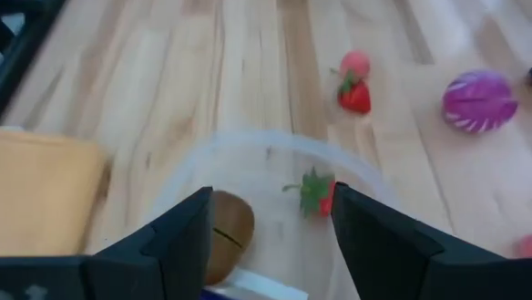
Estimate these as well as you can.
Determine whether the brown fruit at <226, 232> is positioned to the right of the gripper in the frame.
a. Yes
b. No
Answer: b
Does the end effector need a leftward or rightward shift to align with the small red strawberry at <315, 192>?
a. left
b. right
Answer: b
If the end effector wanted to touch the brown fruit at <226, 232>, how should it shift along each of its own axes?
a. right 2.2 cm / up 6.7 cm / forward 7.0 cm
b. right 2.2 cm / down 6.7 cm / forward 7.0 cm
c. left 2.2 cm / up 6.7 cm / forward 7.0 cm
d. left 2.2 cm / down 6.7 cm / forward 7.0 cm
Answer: d
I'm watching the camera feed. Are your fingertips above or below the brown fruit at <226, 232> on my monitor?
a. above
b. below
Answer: a
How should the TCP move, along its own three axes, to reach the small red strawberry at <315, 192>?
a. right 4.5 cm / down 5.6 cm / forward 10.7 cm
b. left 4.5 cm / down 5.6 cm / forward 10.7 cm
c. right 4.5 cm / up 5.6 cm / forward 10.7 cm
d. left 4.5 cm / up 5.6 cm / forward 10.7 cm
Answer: a
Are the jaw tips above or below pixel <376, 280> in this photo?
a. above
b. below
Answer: a
